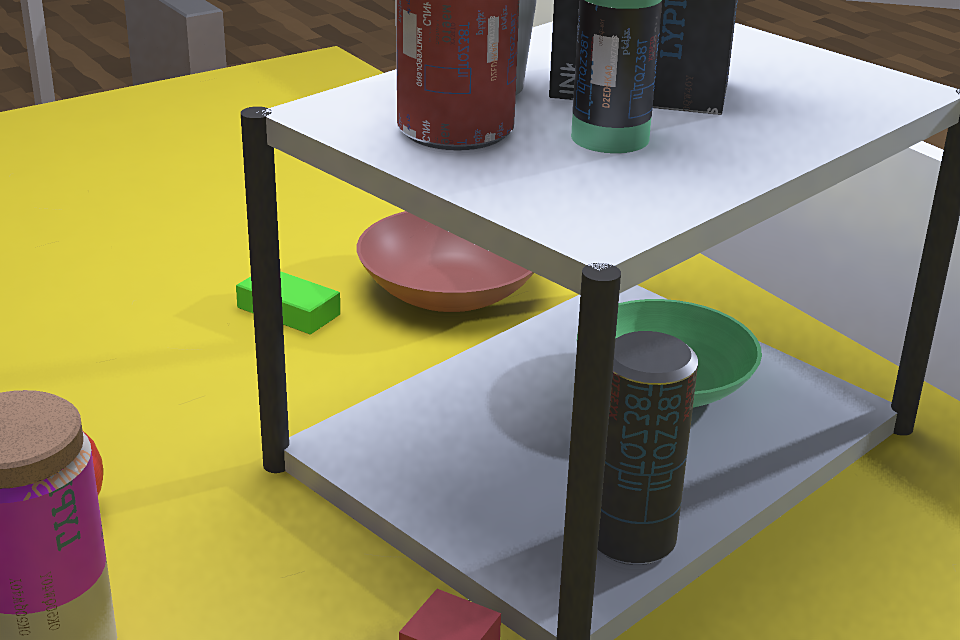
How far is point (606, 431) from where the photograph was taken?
690mm

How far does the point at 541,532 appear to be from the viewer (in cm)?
85.3

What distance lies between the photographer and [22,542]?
2.270ft

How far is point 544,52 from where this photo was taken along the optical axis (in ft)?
2.98

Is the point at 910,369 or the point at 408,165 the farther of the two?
the point at 910,369

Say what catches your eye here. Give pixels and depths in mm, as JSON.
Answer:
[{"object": "block", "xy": [298, 302], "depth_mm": 1079}]

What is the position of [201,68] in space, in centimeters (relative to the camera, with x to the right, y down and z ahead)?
(-55.3, -50.0, 279.0)

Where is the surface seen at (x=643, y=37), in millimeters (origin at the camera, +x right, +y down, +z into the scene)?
(86, -149, 740)

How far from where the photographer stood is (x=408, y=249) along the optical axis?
117.6cm

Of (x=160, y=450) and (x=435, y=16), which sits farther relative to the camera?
(x=160, y=450)

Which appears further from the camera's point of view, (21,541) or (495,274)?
(495,274)

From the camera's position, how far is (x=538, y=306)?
44.43 inches

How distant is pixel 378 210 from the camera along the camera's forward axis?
1274 mm

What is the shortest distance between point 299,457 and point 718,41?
0.37 m

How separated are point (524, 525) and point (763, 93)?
0.30 m

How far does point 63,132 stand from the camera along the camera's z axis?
141.2cm

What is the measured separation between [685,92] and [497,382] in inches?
10.74

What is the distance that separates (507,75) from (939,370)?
0.56 metres
